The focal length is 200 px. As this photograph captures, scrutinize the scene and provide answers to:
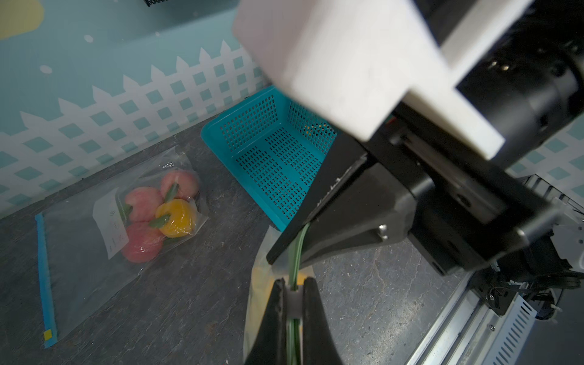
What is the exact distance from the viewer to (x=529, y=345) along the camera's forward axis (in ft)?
1.26

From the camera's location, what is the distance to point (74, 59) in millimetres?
383

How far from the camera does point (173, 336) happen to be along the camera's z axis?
0.36 meters

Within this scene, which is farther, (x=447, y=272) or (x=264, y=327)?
(x=447, y=272)

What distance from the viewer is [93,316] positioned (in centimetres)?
37.2

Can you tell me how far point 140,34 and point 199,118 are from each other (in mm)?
242

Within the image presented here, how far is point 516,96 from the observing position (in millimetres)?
80

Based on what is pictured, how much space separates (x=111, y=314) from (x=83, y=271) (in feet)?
0.34

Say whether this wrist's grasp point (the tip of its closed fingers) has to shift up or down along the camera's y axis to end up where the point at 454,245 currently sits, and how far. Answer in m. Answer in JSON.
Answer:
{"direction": "up", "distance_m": 0.022}

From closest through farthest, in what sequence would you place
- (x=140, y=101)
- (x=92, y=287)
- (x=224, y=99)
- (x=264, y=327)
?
(x=264, y=327) → (x=92, y=287) → (x=140, y=101) → (x=224, y=99)

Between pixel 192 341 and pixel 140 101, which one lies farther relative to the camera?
pixel 140 101

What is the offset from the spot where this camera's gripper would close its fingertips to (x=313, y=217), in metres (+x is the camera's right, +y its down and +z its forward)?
(0.009, -0.032, 0.006)

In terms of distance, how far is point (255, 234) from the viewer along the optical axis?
1.498 ft

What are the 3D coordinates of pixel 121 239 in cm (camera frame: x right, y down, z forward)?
(-31.9, 10.9, 37.7)

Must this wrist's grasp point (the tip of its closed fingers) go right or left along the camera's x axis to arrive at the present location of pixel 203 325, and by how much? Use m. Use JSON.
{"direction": "left", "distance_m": 0.166}

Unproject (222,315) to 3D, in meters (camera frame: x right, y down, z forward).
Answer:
(-0.134, 0.244, 0.382)

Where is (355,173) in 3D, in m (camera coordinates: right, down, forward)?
(0.029, -0.001, 0.097)

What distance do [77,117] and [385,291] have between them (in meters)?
0.74

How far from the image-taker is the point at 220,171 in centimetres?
52.7

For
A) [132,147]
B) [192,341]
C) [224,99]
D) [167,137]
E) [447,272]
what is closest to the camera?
[447,272]

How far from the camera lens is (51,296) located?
0.38m

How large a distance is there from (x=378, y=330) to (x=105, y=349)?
485 millimetres

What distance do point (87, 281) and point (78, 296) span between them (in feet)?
0.08

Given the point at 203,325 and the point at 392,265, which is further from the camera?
the point at 392,265

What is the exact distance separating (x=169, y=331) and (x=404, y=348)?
16.87 inches

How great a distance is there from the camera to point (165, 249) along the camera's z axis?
40.0 centimetres

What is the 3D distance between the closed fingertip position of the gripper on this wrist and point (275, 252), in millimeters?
26
